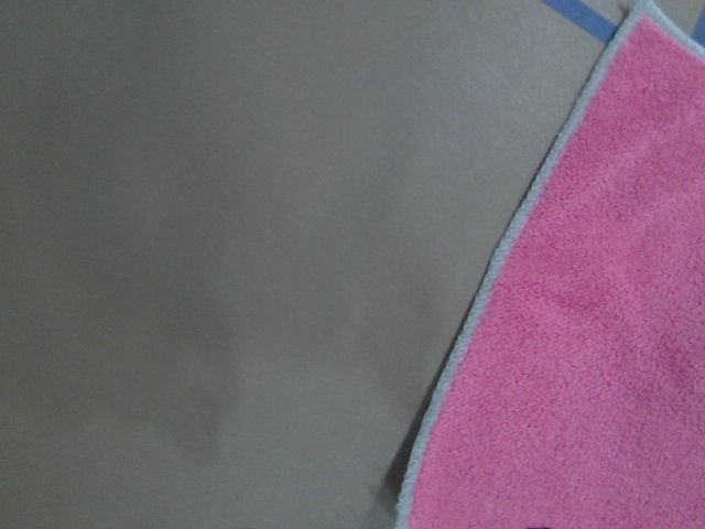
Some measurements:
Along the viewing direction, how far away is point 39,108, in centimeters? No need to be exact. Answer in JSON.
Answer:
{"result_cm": 17}
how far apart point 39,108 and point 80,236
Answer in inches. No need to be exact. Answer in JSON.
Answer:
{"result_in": 2}
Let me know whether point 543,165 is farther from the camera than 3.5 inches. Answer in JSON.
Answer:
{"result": true}
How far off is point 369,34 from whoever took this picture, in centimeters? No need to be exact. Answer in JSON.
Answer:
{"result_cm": 20}
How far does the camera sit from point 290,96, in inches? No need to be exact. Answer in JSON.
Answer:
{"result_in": 8}
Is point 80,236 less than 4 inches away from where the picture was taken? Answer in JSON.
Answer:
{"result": false}
